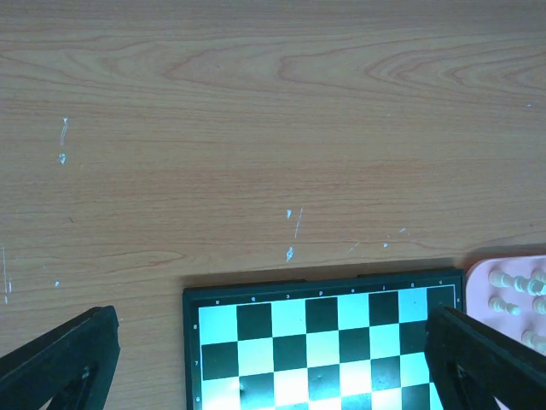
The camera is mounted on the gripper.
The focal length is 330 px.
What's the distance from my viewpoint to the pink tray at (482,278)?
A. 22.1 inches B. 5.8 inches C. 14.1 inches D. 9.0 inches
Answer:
C.
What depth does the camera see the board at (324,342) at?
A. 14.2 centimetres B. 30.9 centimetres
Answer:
B.
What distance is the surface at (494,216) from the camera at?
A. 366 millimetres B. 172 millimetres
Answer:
A.
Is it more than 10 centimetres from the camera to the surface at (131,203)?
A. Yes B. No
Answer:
A.
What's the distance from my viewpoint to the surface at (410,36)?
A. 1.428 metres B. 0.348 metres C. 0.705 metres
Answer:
B.
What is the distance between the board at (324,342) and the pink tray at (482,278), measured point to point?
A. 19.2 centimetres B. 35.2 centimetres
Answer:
A.
